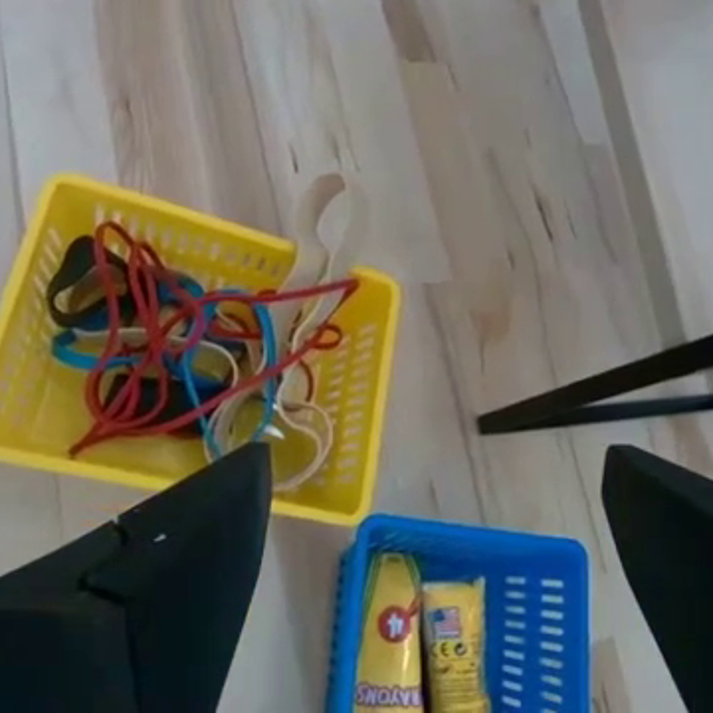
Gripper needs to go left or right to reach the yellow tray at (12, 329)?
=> left
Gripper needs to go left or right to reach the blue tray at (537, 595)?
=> right
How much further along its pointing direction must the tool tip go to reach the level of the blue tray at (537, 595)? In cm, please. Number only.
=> 15.0
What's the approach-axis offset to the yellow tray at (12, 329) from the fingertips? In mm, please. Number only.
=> 130
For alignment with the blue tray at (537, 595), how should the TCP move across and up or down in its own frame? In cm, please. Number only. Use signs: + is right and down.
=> [6.5, 15.6]
